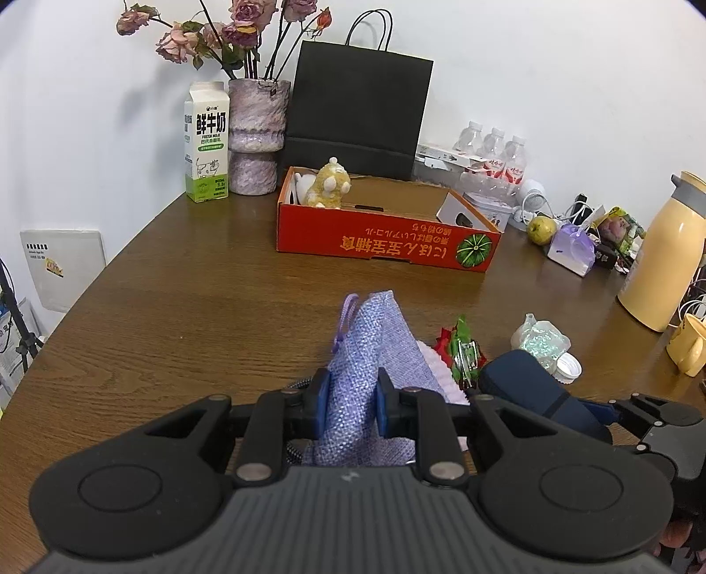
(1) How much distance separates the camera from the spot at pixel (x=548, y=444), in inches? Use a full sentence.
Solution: From the viewpoint of this photo, the spot at pixel (x=548, y=444) is 2.4 inches away.
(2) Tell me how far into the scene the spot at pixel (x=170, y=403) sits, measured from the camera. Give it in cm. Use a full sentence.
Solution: The spot at pixel (x=170, y=403) appears at a camera distance of 22.2 centimetres.
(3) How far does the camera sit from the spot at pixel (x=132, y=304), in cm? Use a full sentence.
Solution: Seen from the camera, the spot at pixel (x=132, y=304) lies at a depth of 30.8 centimetres.
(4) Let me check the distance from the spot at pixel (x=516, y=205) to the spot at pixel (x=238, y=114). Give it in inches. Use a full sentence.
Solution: The distance from the spot at pixel (x=516, y=205) to the spot at pixel (x=238, y=114) is 26.9 inches.
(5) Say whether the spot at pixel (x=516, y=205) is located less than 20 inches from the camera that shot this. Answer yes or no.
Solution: No.
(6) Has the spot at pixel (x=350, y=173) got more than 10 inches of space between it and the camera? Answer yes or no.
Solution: Yes.
